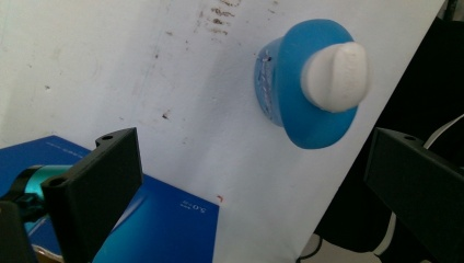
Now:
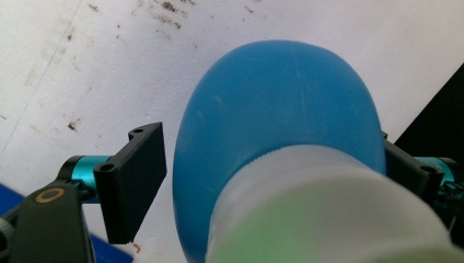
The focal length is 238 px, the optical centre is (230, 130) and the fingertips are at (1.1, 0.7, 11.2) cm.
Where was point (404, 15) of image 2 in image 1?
out of view
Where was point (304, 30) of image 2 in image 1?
[312, 15]
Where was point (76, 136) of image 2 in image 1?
[168, 123]
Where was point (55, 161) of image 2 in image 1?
[156, 143]
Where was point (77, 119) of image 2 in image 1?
[167, 111]
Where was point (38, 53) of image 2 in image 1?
[138, 71]
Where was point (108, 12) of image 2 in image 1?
[179, 34]
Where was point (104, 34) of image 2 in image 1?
[178, 49]
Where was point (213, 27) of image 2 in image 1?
[250, 28]
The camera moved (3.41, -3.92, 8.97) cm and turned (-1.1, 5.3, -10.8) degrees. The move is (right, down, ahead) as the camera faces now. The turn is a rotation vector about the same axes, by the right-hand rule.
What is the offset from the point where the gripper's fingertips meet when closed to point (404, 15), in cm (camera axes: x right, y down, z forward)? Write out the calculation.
In image 1: out of view, so can't triangulate
Depth ~ 20.6 cm
Right of the camera ~ 15.2 cm
Down from the camera ~ -10.1 cm
From the fingertips = (right, down, depth) - fingertips = (15.2, -10.1, 20.6) - (1.1, 0.7, 11.2) = (14.1, -10.8, 9.4) cm
Between the fingers? no
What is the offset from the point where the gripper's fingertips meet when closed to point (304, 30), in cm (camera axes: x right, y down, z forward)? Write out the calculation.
In image 1: (312, 15)
Lens distortion: small
With the camera's turn undone = (312, 15) rotated by (1.1, -5.3, 10.8) degrees = (309, 28)
Parallax in x = 309 - 304 = 5 px, too small to triangulate
Depth ~ 20.4 cm
Right of the camera = (x - centre x) * depth / focal length = (304 - 230) * 20.4 / 238 = 6.3 cm
Down from the camera = (y - centre y) * depth / focal length = (30 - 130) * 20.4 / 238 = -8.6 cm
From the fingertips = (right, down, depth) - fingertips = (6.3, -8.6, 20.4) - (1.1, 0.7, 11.2) = (5.2, -9.3, 9.2) cm
Between the fingers? no
